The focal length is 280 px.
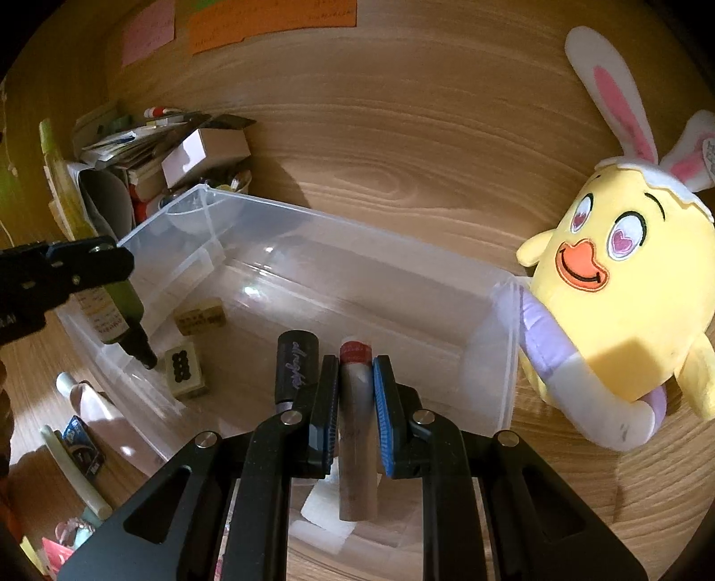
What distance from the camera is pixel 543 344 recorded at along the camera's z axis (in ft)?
0.372

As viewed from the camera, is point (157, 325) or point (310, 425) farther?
point (157, 325)

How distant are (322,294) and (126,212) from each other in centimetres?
25.5

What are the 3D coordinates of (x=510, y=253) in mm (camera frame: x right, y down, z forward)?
(156, -43, 239)

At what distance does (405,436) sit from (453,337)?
13.6 cm

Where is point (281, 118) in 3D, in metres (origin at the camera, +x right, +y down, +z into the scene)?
(-0.071, -0.179, 0.229)

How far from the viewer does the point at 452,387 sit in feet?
0.567

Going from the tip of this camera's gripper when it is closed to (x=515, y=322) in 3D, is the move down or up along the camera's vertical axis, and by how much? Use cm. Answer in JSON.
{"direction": "up", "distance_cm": 2.3}

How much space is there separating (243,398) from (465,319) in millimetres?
159

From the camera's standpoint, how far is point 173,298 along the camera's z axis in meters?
0.207

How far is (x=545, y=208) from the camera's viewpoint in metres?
0.194

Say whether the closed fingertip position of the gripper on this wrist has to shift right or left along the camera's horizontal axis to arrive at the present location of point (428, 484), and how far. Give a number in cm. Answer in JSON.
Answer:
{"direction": "right", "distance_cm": 1.8}

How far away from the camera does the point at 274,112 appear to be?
0.743 feet

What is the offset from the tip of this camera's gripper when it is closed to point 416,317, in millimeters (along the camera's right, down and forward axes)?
(46, -21, 70)

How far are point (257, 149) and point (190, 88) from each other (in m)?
0.136

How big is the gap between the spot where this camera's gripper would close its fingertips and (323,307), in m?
0.095

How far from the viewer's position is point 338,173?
25.5 cm

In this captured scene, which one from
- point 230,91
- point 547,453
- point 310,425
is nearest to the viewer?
point 310,425

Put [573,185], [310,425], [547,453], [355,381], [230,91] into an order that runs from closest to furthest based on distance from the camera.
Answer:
1. [310,425]
2. [355,381]
3. [547,453]
4. [573,185]
5. [230,91]

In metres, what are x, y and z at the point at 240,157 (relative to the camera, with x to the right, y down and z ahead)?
(-0.121, -0.151, 0.254)

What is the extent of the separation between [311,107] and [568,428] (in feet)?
1.154

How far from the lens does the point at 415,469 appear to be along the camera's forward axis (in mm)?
65

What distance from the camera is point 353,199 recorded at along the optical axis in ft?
0.883

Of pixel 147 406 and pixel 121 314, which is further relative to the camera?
pixel 147 406

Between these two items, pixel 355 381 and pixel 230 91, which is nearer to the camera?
pixel 355 381

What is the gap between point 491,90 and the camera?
0.487 ft

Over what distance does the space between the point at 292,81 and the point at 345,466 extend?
296 mm
